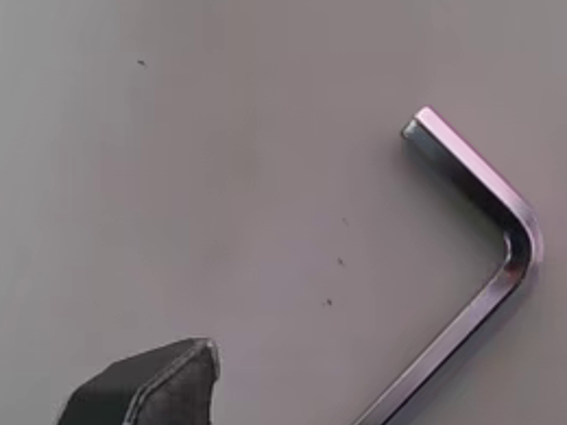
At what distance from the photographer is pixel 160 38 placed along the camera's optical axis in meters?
0.133

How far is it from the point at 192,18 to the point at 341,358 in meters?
0.055

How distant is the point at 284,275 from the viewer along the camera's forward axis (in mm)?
125

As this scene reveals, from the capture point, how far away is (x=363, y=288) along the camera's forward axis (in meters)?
0.123

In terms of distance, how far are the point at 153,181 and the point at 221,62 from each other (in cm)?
2.0

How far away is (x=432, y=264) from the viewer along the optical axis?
0.122 meters

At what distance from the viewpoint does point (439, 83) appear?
0.413 ft

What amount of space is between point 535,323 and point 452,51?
4.1cm

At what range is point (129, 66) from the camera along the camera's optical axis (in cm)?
13.3

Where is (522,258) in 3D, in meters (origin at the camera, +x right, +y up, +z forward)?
(0.033, -0.006, 0.118)

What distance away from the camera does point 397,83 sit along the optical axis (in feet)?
0.416

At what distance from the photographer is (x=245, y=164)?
0.128 meters

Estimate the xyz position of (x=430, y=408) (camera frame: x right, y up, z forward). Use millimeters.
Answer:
(20, -27, 116)

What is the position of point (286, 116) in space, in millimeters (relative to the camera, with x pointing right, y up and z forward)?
(1, 14, 128)

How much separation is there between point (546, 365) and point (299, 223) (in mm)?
40

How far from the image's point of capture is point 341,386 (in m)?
0.120
